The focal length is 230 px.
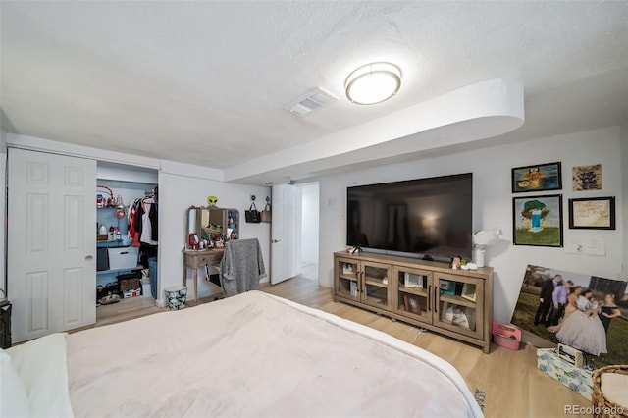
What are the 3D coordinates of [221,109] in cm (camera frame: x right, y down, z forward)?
(-73, -79, 179)

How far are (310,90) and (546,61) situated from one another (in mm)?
1315

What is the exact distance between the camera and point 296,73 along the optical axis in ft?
4.41

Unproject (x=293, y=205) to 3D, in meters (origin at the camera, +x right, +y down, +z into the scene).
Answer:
(-0.45, -0.08, 5.02)

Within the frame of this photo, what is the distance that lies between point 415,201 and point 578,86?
5.67ft

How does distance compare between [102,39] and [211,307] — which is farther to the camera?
[211,307]

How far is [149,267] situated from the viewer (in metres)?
3.91

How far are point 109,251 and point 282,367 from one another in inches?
160

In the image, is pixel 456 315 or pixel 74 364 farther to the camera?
pixel 456 315

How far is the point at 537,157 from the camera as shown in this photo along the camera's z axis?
2430mm

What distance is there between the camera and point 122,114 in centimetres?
188

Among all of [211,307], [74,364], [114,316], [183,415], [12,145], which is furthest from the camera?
[114,316]

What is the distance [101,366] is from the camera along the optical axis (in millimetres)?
1079

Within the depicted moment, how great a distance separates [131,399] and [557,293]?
3.30 metres

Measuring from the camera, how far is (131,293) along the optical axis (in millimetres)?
3783

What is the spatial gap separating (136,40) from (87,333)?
1675 millimetres

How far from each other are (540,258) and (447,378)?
2258 mm

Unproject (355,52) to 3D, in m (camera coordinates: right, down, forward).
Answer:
(0.22, -0.82, 1.18)

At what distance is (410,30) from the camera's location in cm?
105

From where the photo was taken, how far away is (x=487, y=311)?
225 centimetres

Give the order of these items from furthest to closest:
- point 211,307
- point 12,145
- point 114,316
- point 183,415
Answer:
point 114,316 > point 12,145 > point 211,307 > point 183,415

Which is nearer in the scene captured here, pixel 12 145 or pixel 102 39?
pixel 102 39

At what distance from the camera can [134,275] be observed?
12.6 ft
